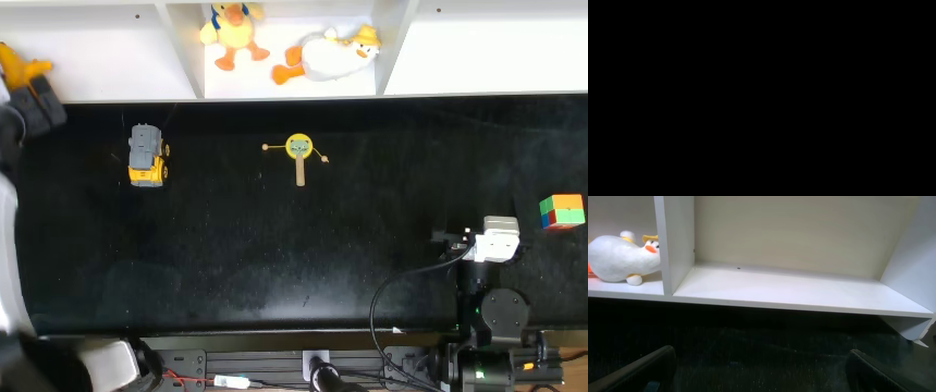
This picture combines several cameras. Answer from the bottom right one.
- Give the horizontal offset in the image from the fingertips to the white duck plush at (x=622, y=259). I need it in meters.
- 0.228 m to the left
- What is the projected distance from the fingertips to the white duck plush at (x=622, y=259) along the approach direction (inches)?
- 8.0 in
